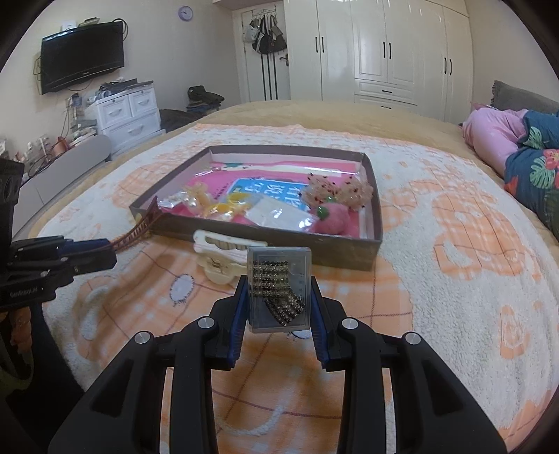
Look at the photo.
What is the distance between the camera and the tray at (342, 253)? A rough figure will do.
Approximately 182 mm.

depth from camera for point (424, 194)
A rough figure will do.
Approximately 279 mm.

Relative to point (154, 243), how far back does point (196, 76) sit? A rough figure will do.
Approximately 1753 mm.

Is point (226, 136) out past 900 mm from the camera? Write 1 for yes and 0 for no.
0

What is the Euclidean distance between point (422, 74) and the tray at (342, 253)? A rough figure will do.
Approximately 2785 mm.

Not the pixel distance, the real one: how far is point (196, 76) from point (154, 243)? A rough figure will do.
Approximately 2703 mm.

Which is closer: point (422, 74), point (163, 153)?
Point (163, 153).

